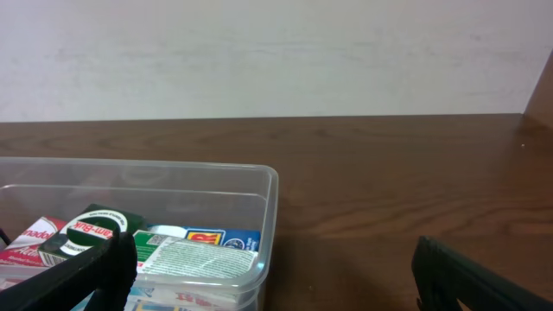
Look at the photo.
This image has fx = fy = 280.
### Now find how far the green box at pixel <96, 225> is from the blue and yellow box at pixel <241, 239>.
approx. 13.6 cm

